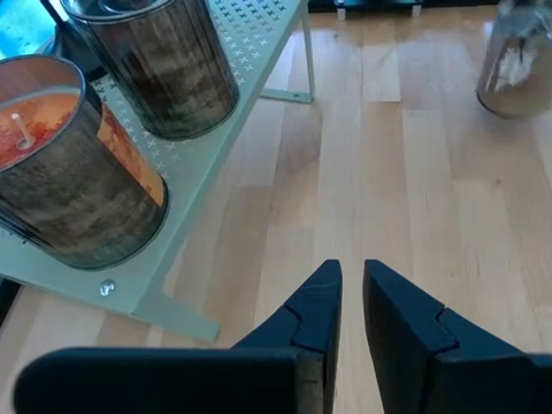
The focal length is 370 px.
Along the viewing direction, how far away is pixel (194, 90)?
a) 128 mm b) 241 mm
b
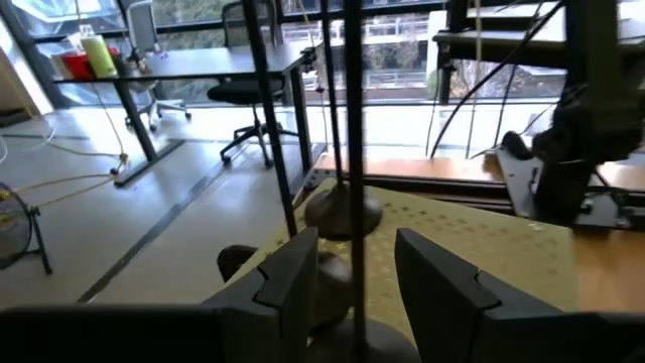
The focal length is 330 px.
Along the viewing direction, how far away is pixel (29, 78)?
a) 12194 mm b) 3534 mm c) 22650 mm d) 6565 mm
b
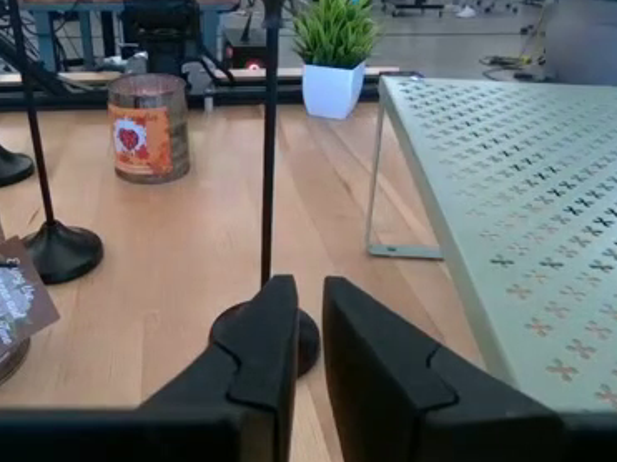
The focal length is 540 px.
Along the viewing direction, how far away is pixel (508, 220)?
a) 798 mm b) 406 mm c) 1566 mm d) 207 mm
d
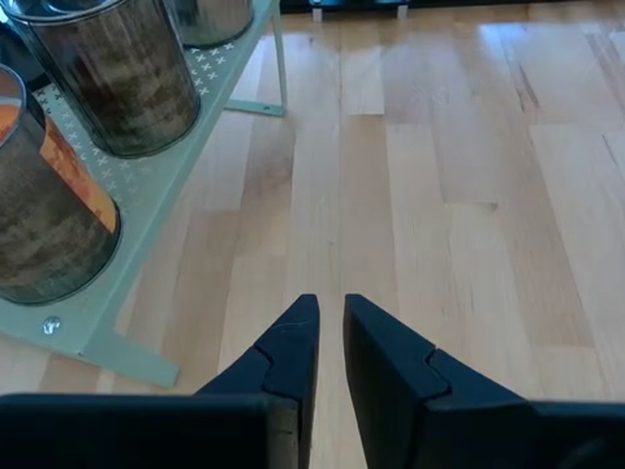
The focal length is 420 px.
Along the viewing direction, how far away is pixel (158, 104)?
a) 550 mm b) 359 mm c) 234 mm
c
